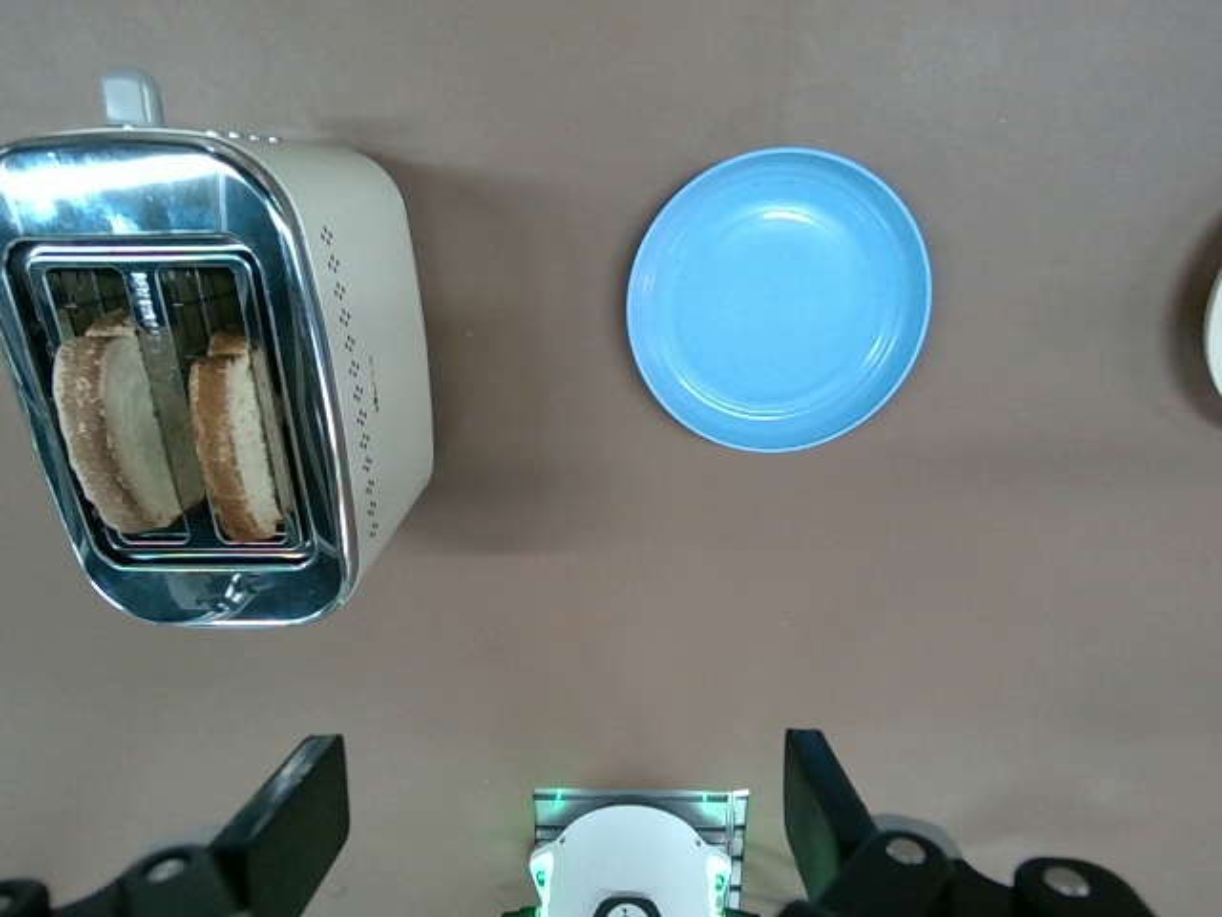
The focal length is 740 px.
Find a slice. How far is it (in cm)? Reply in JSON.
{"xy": [226, 419], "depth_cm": 32.8}
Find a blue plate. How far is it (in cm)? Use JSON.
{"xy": [783, 285], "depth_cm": 49.4}
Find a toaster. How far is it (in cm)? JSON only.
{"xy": [197, 234], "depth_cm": 32.1}
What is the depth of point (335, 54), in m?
0.459
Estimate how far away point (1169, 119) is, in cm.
46.0
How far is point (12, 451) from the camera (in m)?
0.562
